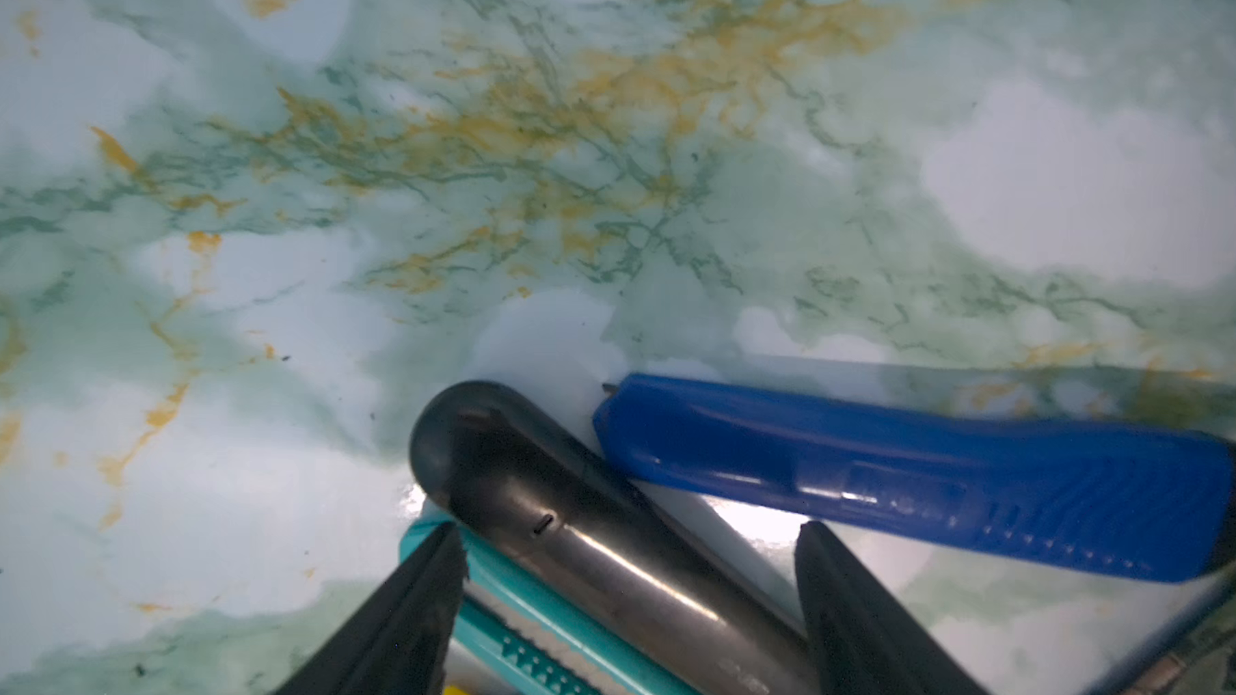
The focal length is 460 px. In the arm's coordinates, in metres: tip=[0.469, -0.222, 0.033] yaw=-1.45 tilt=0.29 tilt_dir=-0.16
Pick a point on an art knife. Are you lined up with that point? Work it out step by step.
Art knife: pixel (583, 540)
Going straight down, the gripper lands at: (620, 536)
Gap right in the picture ≈ -0.007 m
Gap up in the picture ≈ 0.000 m
Picture right, in the arm's axes = (cos(yaw), sin(yaw)) = (cos(-1.45), sin(-1.45)) = (0.121, -0.993)
Picture up, in the arm's axes = (-sin(yaw), cos(yaw)) = (0.993, 0.121)
Move = gap right × picture right + gap up × picture up = -0.007 × (0.121, -0.993) + 0.000 × (0.993, 0.121) = (-0.001, 0.007) m
Goal = tip + move = (0.469, -0.222) + (-0.001, 0.007) = (0.468, -0.215) m
Distance to move = √((-0.001)² + 0.007²) = 0.007 m
Lined up (within 0.02 m)? 0.007 < 0.02, so yes
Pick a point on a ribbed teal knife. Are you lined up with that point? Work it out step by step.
Ribbed teal knife: pixel (546, 655)
Going straight down, the gripper lands at: (620, 536)
Gap right in the picture ≈ -0.018 m
Gap up in the picture ≈ -0.039 m
Picture right, in the arm's axes = (cos(yaw), sin(yaw)) = (cos(-1.45), sin(-1.45)) = (0.121, -0.993)
Picture up, in the arm's axes = (-sin(yaw), cos(yaw)) = (0.993, 0.121)
Move = gap right × picture right + gap up × picture up = -0.018 × (0.121, -0.993) + (-0.039) × (0.993, 0.121) = (-0.041, 0.013) m
Goal = tip + move = (0.469, -0.222) + (-0.041, 0.013) = (0.428, -0.209) m
Distance to move = √((-0.041)² + 0.013²) = 0.043 m
Lined up (within 0.02 m)? 0.043 ≥ 0.02, so no
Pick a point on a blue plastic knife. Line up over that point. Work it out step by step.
Blue plastic knife: pixel (902, 470)
Going straight down, the gripper lands at: (620, 536)
Gap right in the picture ≈ 0.063 m
Gap up in the picture ≈ 0.011 m
Picture right, in the arm's axes = (cos(yaw), sin(yaw)) = (cos(-1.45), sin(-1.45)) = (0.121, -0.993)
Picture up, in the arm's axes = (-sin(yaw), cos(yaw)) = (0.993, 0.121)
Move = gap right × picture right + gap up × picture up = 0.063 × (0.121, -0.993) + 0.011 × (0.993, 0.121) = (0.019, -0.061) m
Goal = tip + move = (0.469, -0.222) + (0.019, -0.061) = (0.488, -0.283) m
Distance to move = √(0.019² + (-0.061)²) = 0.064 m
Lined up to begin with (within 0.02 m)? 0.064 ≥ 0.02, so no
